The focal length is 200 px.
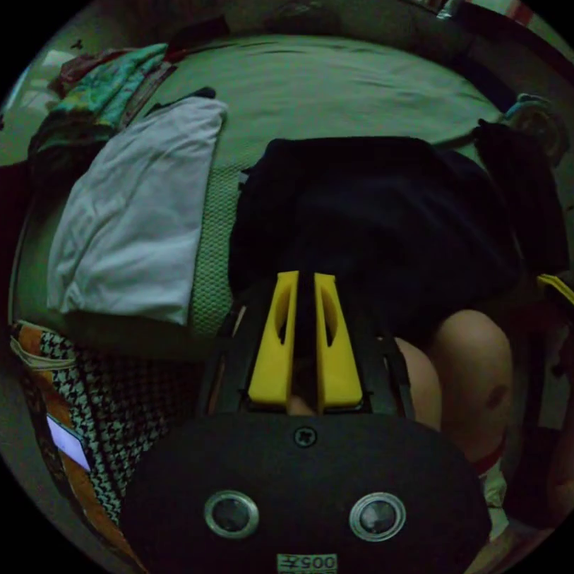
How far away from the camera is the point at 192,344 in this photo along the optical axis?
324 millimetres

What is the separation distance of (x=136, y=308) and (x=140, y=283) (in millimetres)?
41

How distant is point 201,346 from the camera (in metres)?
0.324

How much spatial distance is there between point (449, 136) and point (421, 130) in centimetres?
9.8

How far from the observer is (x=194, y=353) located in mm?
334

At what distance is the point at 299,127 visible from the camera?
35.1 centimetres

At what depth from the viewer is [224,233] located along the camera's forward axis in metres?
0.322

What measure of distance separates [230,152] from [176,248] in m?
0.217

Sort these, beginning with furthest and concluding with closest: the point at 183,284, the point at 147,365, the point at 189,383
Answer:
the point at 189,383 → the point at 147,365 → the point at 183,284

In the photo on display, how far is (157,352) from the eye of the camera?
0.337 meters

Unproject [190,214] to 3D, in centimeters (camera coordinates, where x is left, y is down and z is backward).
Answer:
(17.2, -12.5, -31.6)

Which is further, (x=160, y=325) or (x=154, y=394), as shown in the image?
(x=154, y=394)

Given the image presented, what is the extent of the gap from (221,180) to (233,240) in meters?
0.141

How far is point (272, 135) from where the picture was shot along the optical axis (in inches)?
13.62

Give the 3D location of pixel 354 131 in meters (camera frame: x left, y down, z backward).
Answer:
(-0.144, -0.358, -0.352)

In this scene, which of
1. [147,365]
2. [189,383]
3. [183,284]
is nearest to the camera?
[183,284]

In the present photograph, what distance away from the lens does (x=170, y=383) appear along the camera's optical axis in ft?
1.997

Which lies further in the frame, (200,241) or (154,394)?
(154,394)

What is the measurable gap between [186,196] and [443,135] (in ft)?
2.223

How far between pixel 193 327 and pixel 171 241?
0.151 meters

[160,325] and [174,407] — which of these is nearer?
[160,325]

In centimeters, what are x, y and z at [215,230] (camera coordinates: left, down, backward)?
(12.4, -9.6, -32.2)

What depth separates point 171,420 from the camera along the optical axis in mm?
554
